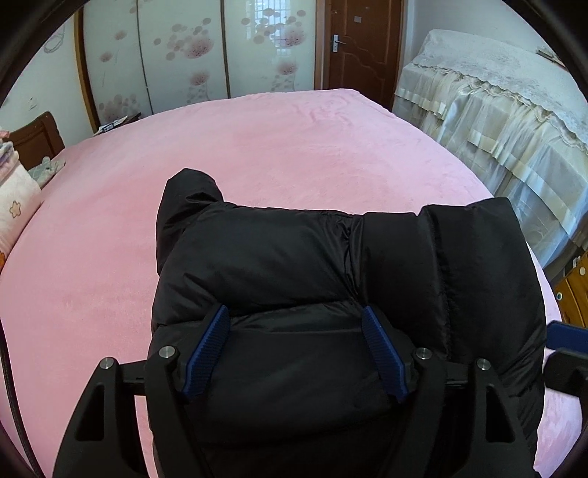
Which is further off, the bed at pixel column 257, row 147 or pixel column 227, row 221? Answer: bed at pixel column 257, row 147
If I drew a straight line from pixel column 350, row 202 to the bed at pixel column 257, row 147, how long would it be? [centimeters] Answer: 27.5
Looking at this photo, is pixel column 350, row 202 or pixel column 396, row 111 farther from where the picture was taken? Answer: pixel column 396, row 111
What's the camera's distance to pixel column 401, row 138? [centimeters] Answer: 54.1
